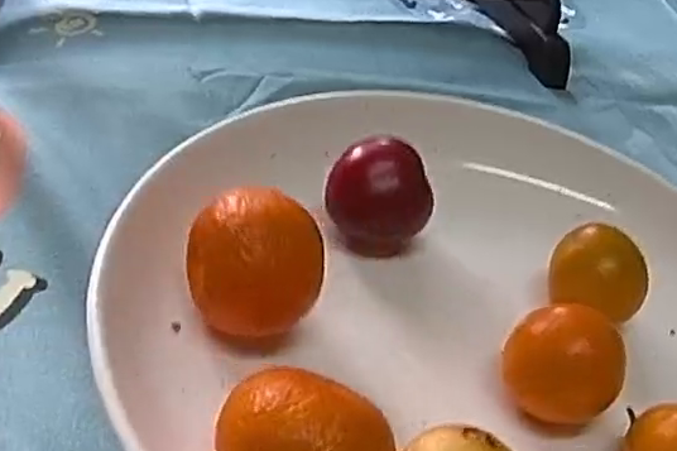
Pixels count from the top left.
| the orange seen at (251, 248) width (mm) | 42 |
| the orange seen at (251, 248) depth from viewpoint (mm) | 229 |
